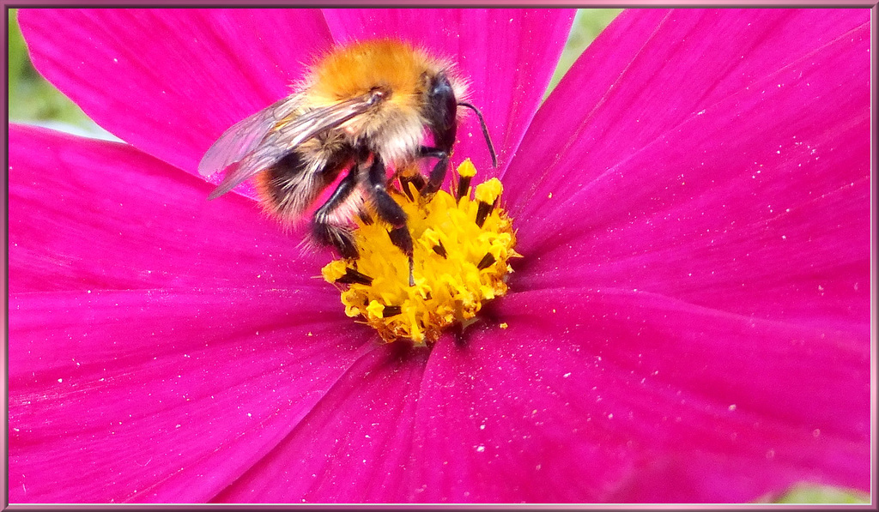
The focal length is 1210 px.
(1) If I'm looking through this camera, how far away is the bee? I need it in cm.
Solution: 6.5 centimetres
(2) Please report the distance between the lens and the surface at (394, 61). I need it in cm.
Solution: 6.5 centimetres
(3) Camera distance of the pink flower? I need it in cm.
Solution: 6.1 centimetres
(4) Give me the range from the camera to the surface at (391, 62). I need it in cm.
Solution: 6.5 centimetres
(5) 4.4 centimetres: is the surface at (709, 83) farther than that from the camera? (yes/no)
Solution: yes
(6) Is the camera more than 3.2 centimetres away from the surface at (68, 378)? (yes/no)
Solution: yes
(7) what is distance between the pink flower at (599, 298) and the bee at (349, 137)
I need it in cm.
Solution: 1.6 centimetres
